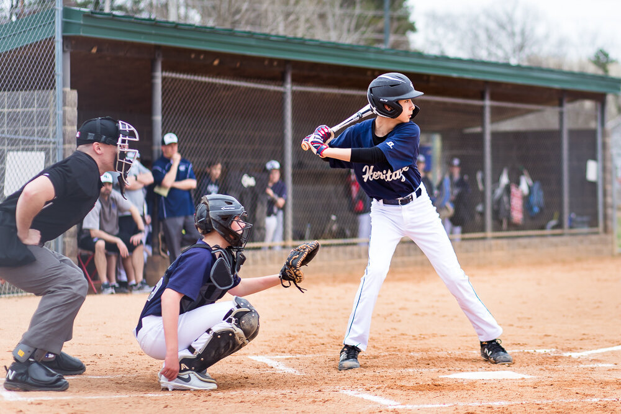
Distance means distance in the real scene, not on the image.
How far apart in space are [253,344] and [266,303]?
4.29 m

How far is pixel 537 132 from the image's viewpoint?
1175 inches

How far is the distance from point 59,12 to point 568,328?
631 centimetres

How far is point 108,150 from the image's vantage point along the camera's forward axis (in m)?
7.73

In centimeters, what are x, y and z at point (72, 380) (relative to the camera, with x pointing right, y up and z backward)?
(-137, -100, -770)

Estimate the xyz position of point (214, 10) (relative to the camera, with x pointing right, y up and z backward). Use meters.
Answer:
(-2.89, 5.92, -40.37)

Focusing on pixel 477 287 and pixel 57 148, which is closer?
pixel 57 148

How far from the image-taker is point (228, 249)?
24.7 ft

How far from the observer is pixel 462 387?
7.40 meters

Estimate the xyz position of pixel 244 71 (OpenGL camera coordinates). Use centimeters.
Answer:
(-103, 212, -2098)

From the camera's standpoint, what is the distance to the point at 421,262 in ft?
76.1

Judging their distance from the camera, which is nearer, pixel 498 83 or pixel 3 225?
pixel 3 225

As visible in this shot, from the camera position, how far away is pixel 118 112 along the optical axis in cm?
2644

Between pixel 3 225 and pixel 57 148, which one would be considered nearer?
pixel 3 225

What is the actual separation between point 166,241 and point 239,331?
30.4ft

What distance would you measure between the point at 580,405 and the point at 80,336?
5008 mm

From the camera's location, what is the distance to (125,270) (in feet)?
51.9

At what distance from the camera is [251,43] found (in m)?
18.3

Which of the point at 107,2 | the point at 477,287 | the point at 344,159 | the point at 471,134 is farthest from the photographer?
the point at 471,134

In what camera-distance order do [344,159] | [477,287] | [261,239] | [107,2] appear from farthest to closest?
[107,2] → [261,239] → [477,287] → [344,159]

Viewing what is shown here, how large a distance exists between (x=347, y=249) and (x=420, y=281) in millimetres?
2312

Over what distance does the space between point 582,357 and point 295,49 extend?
1063 cm

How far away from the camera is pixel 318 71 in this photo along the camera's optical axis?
21.0 m
